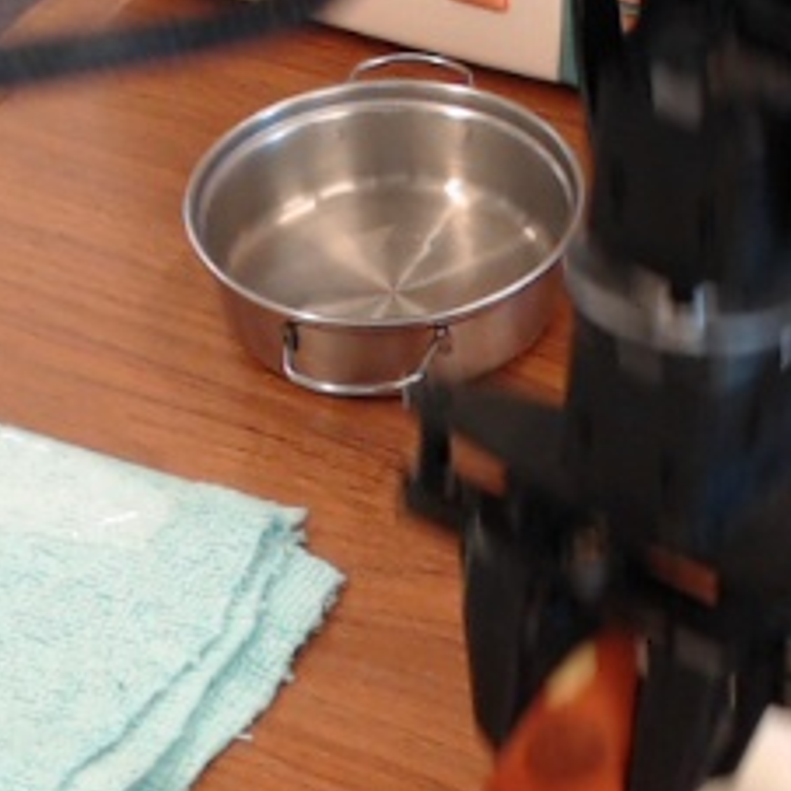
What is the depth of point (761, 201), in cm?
31.1
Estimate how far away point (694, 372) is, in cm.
32.8
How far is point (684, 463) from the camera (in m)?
0.339
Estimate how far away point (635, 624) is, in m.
0.372
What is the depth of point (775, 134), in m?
0.304
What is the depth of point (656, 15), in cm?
33.0
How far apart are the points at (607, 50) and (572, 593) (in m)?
0.105
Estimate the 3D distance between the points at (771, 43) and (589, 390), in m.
0.062
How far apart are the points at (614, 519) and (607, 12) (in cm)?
8.3
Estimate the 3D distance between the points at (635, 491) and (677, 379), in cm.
2.5
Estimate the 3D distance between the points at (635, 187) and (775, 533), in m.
0.068
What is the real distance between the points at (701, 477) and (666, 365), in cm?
2.0
